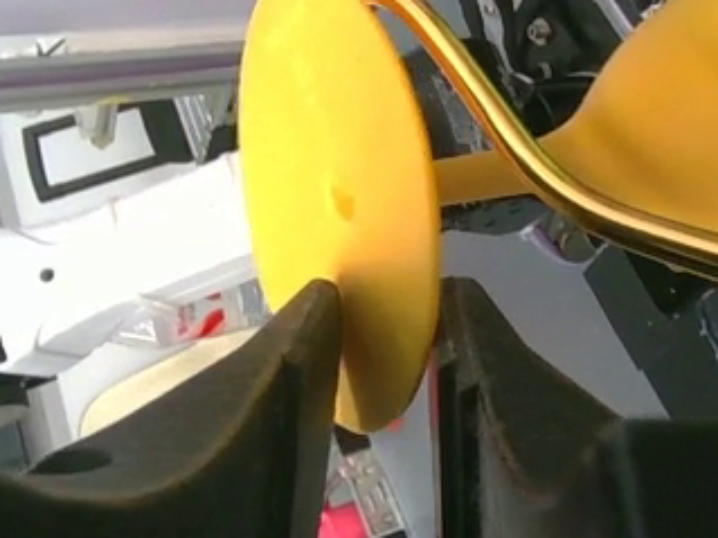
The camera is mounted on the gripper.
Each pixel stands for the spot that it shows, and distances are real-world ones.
What's the spatial distance between the spot at pixel (x=5, y=187) and the spot at pixel (x=199, y=419)? No need to be exact.
=> It comes to 2530 millimeters.
Please estimate how far the spot at pixel (x=458, y=138) lies from the spot at pixel (x=226, y=446). No need to be exact.
=> It comes to 314 millimeters.
How far is it from the spot at pixel (x=345, y=480) over to the spot at pixel (x=156, y=115)? No need to be exact.
=> About 1193 millimeters, straight-line.
Give the depth of the spot at pixel (x=340, y=534) relative to the camera. No need to be exact.
=> Somewhere near 886 millimeters.
How far from the camera would you say the spot at pixel (x=199, y=419) is? No need to be exact.
=> The depth is 87 millimeters.
Please tell me the depth of the spot at pixel (x=156, y=115) as seen from the camera. No need to be exact.
=> Its depth is about 1836 millimeters.
